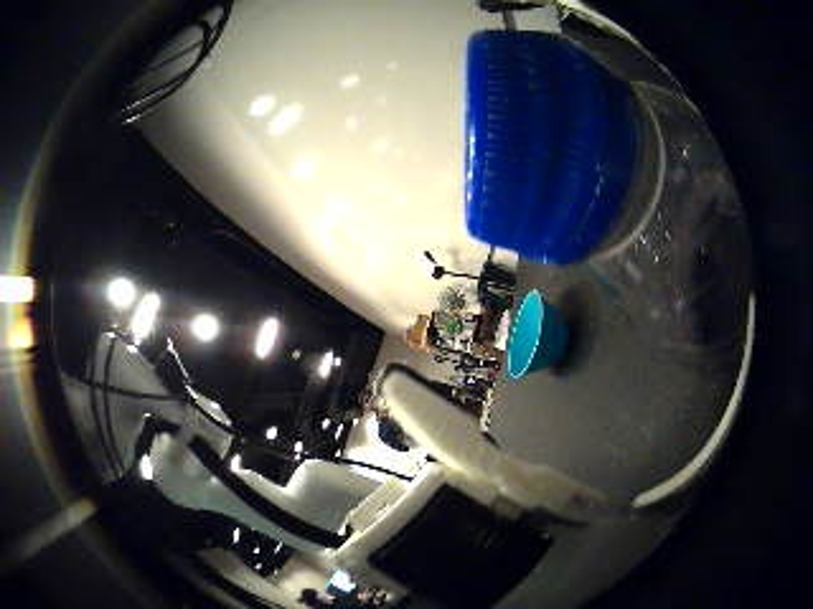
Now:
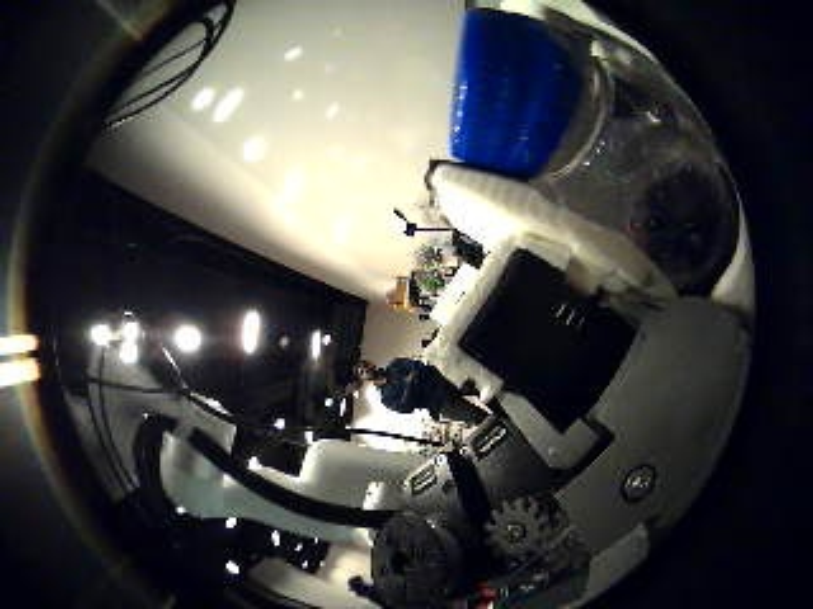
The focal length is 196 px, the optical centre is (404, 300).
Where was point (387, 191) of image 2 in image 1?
[422, 231]
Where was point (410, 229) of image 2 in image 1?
[437, 272]
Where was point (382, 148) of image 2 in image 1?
[421, 191]
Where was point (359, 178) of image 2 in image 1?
[396, 216]
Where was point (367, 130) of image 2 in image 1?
[409, 172]
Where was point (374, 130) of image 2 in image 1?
[416, 173]
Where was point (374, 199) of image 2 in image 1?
[407, 237]
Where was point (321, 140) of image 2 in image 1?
[366, 174]
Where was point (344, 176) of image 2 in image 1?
[382, 211]
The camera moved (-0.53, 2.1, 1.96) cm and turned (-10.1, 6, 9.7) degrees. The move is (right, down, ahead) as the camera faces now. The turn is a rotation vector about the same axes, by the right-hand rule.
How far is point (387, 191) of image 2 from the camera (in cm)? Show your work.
Same point in image 1: (422, 231)
Lens distortion: too large to triangulate
Depth by eye: about 114.6 cm
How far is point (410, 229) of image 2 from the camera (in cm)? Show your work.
Same point in image 1: (437, 272)
Lens distortion: small
Corrected for the turn = (437, 272) rotated by (10.1, -6, -9.7) degrees = (409, 232)
Parallax in y = 232 - 229 = 3 px, too small to triangulate
Depth by eye: about 135.7 cm
